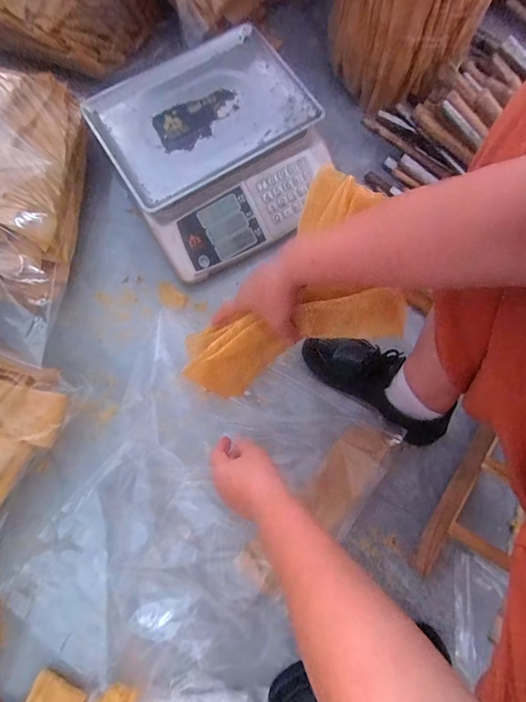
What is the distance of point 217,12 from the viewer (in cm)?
69.7

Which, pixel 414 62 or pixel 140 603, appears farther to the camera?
pixel 414 62

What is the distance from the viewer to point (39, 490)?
58.6 cm

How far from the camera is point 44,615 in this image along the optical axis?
0.547 meters

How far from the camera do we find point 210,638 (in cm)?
47.7

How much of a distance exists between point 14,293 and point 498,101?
0.786 meters

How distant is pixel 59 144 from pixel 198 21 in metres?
0.367

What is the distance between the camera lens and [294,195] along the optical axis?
2.139 feet

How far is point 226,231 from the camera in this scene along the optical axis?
0.640 meters

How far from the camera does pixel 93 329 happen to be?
0.648 m

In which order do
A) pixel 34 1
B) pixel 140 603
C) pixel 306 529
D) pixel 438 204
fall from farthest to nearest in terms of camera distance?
pixel 34 1 → pixel 140 603 → pixel 306 529 → pixel 438 204

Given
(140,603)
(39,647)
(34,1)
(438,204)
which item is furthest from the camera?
(34,1)

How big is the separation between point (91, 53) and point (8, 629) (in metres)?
0.967

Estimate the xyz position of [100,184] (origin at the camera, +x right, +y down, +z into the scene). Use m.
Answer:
(-0.306, -0.314, 0.701)

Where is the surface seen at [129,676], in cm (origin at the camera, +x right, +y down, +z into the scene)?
(-18.3, 44.6, 51.0)

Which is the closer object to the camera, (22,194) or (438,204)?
(438,204)

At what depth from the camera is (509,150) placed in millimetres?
305

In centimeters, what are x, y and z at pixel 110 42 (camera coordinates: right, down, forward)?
(-29.4, -59.4, 71.5)

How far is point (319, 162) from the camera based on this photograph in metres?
0.651

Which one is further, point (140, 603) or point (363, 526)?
point (363, 526)

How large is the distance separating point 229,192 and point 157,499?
1.648ft

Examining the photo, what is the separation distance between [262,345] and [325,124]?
55.0 centimetres

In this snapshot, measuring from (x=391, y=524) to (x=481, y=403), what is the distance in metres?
0.260
